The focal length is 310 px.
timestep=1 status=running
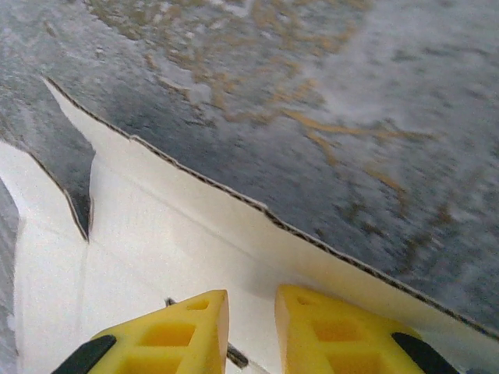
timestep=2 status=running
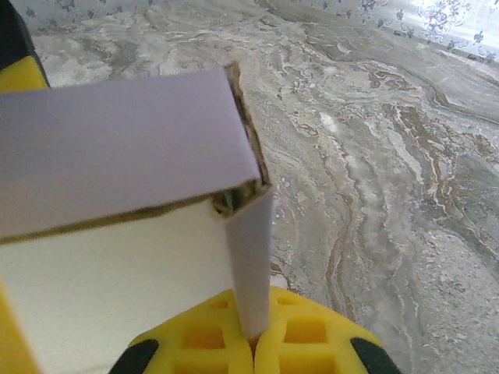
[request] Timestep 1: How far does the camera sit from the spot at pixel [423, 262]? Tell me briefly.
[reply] About 7.3 centimetres from the camera.
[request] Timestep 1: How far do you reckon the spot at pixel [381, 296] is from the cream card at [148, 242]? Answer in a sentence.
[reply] It comes to 8.6 centimetres.
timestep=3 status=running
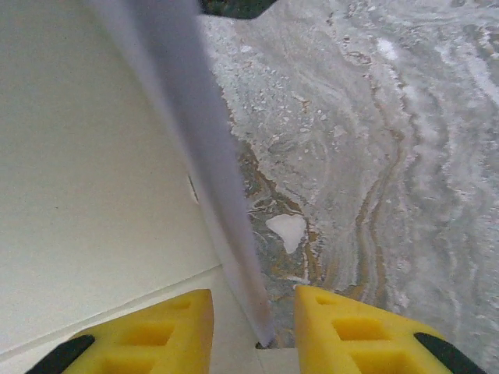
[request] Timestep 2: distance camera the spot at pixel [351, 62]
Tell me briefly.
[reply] Roughly 38.3 centimetres.
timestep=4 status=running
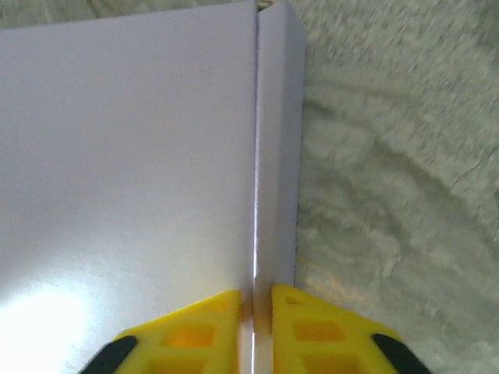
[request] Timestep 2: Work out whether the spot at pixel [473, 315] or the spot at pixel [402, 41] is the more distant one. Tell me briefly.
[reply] The spot at pixel [402, 41], I'd say.
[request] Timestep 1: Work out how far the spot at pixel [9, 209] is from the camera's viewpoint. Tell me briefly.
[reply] Roughly 17.9 centimetres.
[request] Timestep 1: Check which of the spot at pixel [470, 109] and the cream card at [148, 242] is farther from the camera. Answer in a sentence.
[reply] The cream card at [148, 242] is the farther one.
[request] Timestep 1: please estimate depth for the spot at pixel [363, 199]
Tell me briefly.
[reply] Depth: 7.7 centimetres.
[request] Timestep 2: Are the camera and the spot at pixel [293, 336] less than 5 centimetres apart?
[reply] No
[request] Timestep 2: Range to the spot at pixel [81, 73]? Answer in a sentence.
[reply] I'd say 36.2 centimetres.
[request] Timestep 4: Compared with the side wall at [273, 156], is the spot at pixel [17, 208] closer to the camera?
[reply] No
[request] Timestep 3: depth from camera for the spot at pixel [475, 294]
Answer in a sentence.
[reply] I'd say 12.3 centimetres.
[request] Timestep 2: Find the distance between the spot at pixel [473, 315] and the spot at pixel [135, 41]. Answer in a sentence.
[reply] It comes to 47.9 centimetres.
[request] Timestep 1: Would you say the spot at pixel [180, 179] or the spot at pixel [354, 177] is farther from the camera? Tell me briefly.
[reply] Probably the spot at pixel [180, 179].
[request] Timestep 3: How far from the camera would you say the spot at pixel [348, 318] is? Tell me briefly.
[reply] Looks like 7.1 centimetres.
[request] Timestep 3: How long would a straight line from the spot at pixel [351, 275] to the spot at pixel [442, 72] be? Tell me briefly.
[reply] Just about 17.0 centimetres.
